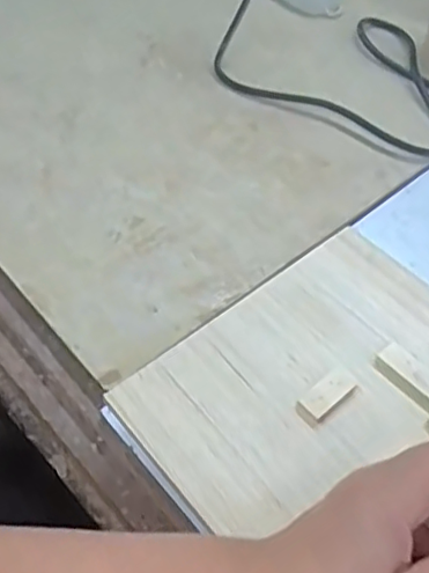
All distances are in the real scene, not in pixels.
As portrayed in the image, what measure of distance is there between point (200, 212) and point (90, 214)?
8.4cm

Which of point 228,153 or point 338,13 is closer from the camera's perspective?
point 228,153

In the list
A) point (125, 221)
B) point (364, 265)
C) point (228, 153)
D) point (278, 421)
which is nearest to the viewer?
point (278, 421)

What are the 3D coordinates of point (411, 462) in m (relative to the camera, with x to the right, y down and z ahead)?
(0.084, 0.075, 0.313)

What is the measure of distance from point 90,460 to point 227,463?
97 millimetres

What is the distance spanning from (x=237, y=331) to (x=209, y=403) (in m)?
0.051

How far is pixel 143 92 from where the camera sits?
614mm

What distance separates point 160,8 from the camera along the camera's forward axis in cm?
69.2

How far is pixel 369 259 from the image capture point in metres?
0.468

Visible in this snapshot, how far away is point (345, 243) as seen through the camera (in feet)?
1.562

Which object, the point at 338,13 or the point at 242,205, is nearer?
the point at 242,205

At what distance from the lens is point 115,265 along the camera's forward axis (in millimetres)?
494

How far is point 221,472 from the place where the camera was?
1.249ft

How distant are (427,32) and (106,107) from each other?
32.2cm

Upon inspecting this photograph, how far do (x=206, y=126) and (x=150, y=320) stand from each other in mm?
204

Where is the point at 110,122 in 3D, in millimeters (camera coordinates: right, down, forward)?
(-92, -145, 591)

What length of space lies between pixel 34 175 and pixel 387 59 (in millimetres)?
356

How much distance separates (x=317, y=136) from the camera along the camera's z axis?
58.4cm

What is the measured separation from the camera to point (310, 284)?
45.7cm

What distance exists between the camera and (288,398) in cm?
40.7

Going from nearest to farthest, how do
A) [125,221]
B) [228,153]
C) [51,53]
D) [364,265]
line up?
[364,265]
[125,221]
[228,153]
[51,53]

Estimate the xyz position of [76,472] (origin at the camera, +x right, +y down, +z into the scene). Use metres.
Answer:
(-0.088, 0.117, 0.446)

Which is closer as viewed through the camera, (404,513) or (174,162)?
(404,513)
